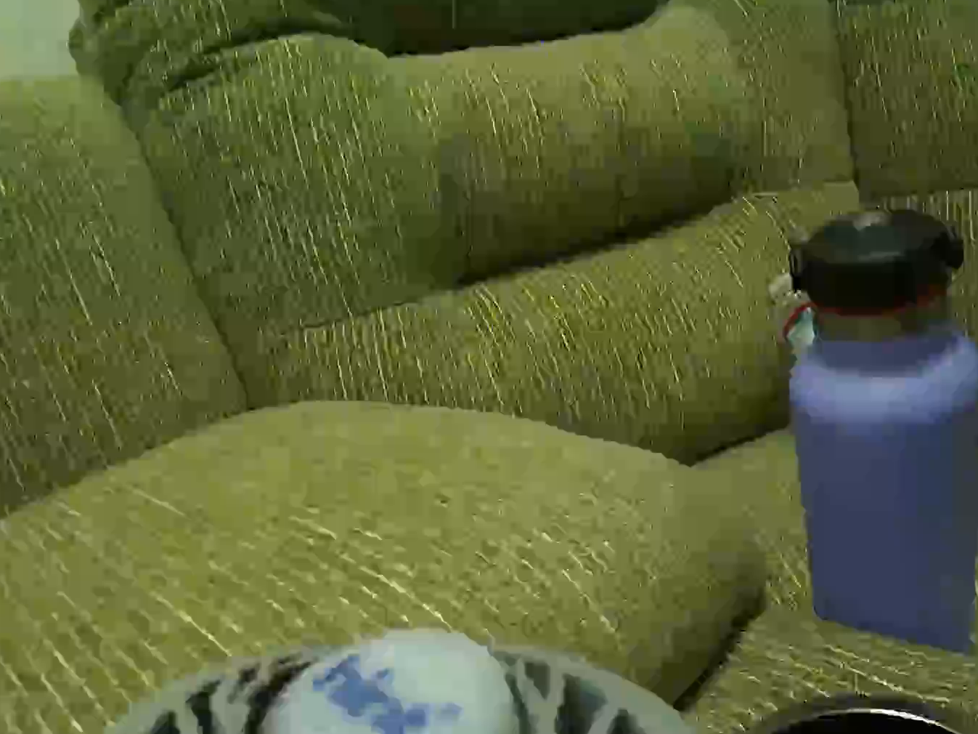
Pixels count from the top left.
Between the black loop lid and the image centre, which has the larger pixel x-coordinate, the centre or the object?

the object

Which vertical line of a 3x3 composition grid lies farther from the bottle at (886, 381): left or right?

left

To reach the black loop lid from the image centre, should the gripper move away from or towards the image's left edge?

away from

